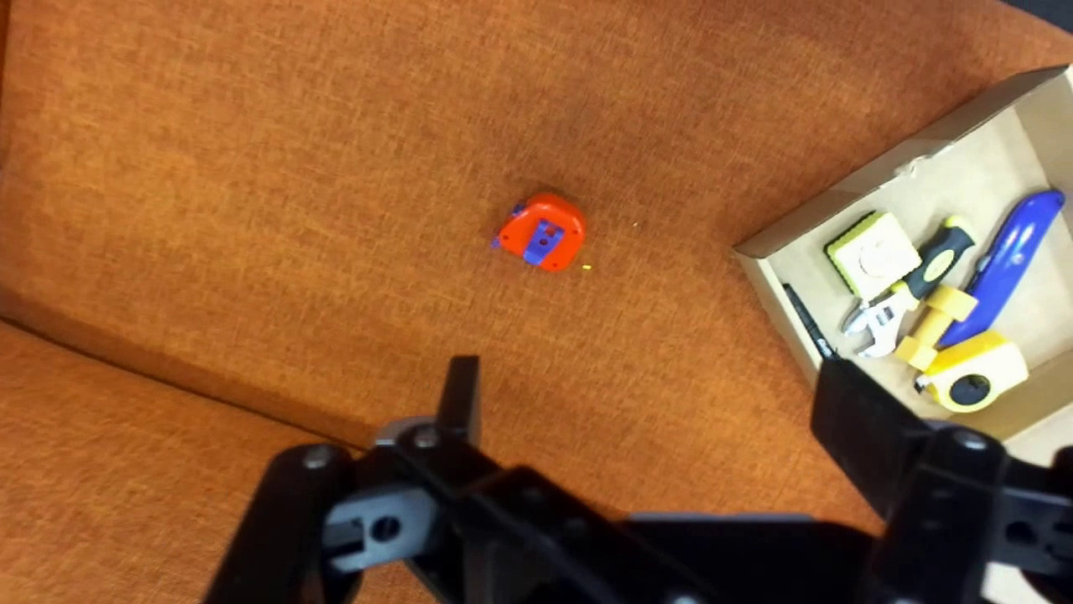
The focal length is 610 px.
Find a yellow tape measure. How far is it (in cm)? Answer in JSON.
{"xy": [984, 361], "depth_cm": 48.8}
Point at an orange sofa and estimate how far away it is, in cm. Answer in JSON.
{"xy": [294, 194], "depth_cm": 48.7}
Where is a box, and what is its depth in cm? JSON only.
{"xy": [881, 173], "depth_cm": 45.3}
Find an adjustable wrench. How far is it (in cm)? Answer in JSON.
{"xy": [909, 290], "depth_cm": 49.6}
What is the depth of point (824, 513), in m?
0.56
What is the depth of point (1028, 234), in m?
0.49
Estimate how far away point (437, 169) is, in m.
0.48
